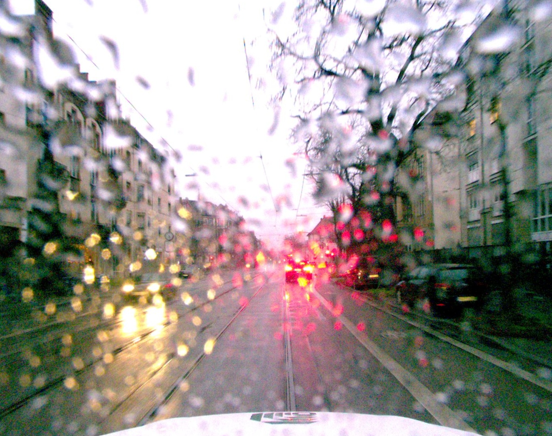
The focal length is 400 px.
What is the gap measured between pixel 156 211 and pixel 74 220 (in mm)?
21455

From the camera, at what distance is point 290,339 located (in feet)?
26.0

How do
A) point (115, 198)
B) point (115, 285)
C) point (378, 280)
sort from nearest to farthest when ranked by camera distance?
point (378, 280) < point (115, 285) < point (115, 198)

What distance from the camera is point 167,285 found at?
17.1 m

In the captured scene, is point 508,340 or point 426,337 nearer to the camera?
point 508,340

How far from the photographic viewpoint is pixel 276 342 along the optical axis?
7524 millimetres

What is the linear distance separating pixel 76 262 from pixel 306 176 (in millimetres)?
24496

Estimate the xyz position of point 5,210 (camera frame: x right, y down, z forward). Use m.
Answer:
(-16.48, -0.39, 24.77)

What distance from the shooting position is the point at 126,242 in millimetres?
43775

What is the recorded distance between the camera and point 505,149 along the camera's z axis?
913 cm

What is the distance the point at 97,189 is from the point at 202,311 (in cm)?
2956

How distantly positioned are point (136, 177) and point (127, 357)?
143ft

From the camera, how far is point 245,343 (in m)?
7.42

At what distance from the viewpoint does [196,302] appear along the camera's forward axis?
16.0 metres

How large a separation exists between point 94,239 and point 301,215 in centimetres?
3438

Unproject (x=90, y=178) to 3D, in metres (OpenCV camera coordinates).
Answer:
(-17.12, -3.48, 37.72)

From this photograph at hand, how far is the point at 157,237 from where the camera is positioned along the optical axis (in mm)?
55224

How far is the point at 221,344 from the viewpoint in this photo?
24.0ft

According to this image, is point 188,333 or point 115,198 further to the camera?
point 115,198

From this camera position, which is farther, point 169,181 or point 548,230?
point 169,181

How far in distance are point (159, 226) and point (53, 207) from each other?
3672 cm

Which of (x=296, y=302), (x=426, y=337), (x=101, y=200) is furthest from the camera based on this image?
(x=101, y=200)

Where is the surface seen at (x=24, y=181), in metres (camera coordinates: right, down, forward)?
(-16.50, -2.27, 26.89)
